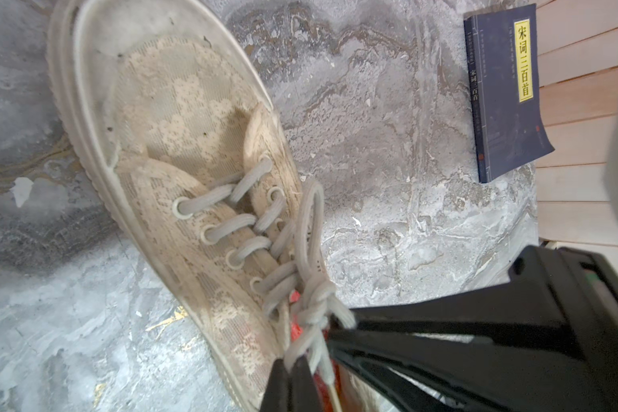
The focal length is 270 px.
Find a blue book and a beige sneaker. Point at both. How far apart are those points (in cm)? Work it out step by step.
Blue book: at (500, 34), depth ≈ 32.2 cm
Beige sneaker: at (165, 106), depth ≈ 11.7 cm
Difference across the image ≈ 34.6 cm
Depth difference = 32.2 - 11.7 = 20.5 cm
Straight-line distance = √(difference across the image² + depth difference²) = √(34.6² + 20.5²) = 40.2 cm
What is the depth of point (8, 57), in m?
0.118
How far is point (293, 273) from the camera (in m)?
0.112
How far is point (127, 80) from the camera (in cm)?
10.3
